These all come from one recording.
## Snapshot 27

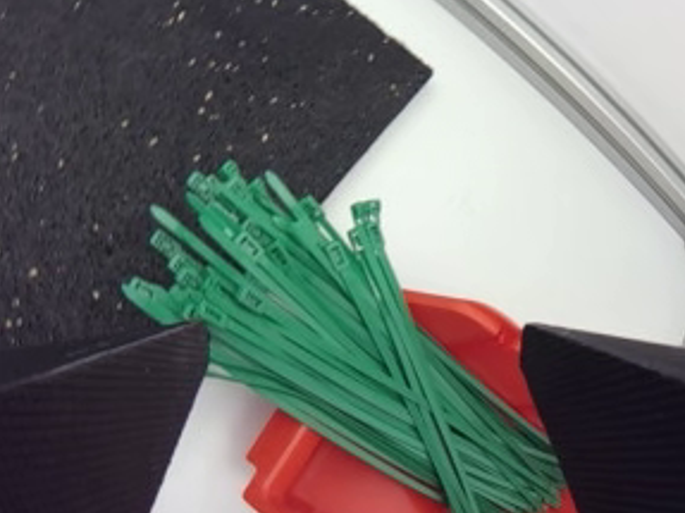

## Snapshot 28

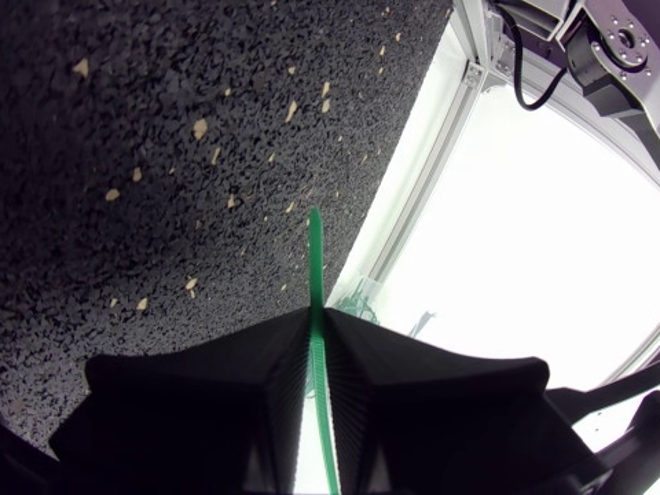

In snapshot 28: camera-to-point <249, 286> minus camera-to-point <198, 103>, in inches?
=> 3.4 inches
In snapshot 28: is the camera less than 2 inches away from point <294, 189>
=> No
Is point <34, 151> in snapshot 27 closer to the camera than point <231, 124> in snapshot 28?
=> No
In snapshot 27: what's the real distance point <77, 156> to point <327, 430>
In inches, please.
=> 9.0 inches
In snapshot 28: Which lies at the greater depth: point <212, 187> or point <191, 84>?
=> Point <212, 187>
